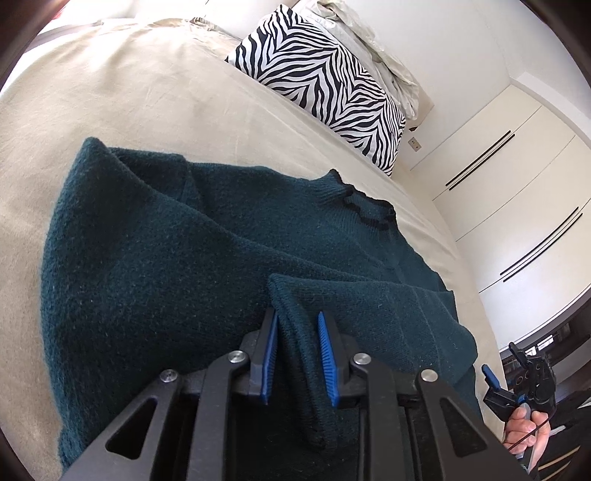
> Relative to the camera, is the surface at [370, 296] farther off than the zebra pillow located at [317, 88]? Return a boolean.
False
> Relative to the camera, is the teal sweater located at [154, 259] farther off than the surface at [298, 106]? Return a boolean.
False
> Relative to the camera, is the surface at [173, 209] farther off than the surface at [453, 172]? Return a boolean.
False
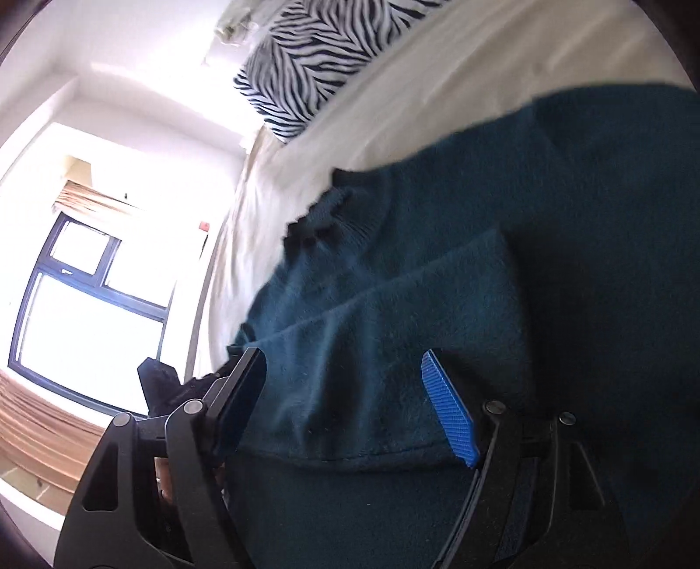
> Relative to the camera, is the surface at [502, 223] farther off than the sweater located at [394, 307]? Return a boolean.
False
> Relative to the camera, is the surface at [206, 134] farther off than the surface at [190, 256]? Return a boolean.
False
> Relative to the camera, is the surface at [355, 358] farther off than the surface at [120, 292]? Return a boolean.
False
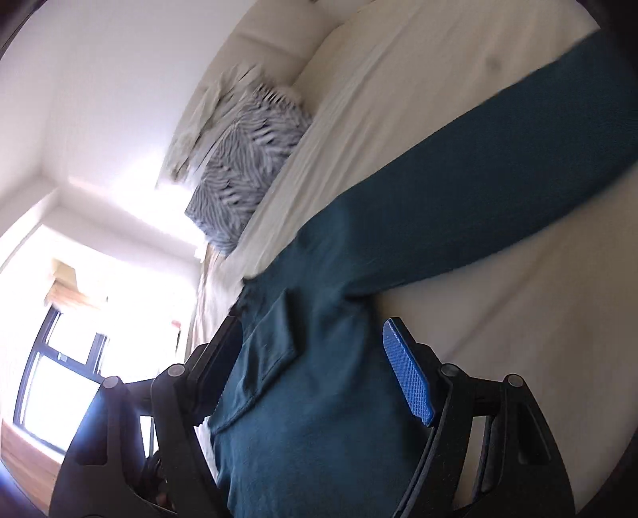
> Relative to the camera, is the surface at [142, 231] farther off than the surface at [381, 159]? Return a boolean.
True
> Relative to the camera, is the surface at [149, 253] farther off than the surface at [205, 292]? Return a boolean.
True
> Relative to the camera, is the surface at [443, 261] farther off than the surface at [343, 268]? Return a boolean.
False
